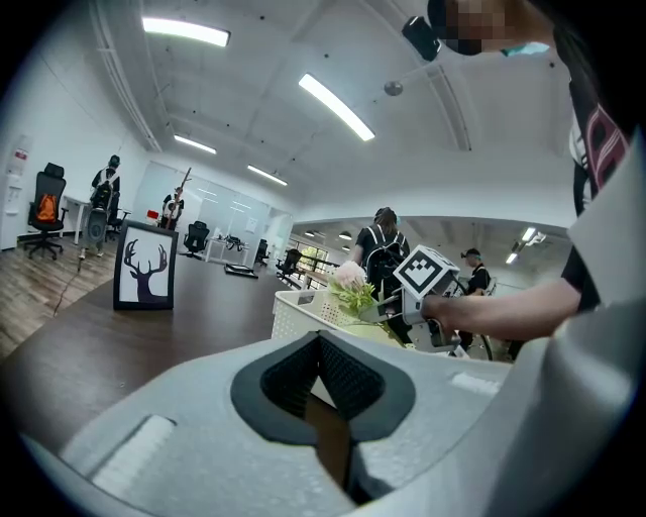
Depth-wise, which is further back, the spot at (224, 177) or the spot at (181, 263)? the spot at (224, 177)
How distant is the spot at (181, 263) from the spot at (263, 133) in meters? about 4.0m
Ranking the spot at (363, 141) and the spot at (204, 273) by distance from the camera, which comes out farther? the spot at (363, 141)
Tell me the distance from the viewpoint to the spot at (185, 271). Report lengths in meters. about 0.6m
Find the depth of the spot at (263, 133). Report lengths in meters. about 3.1m
Give the depth of the spot at (259, 241) relative to the camera. Report lengths in meters. about 4.9m
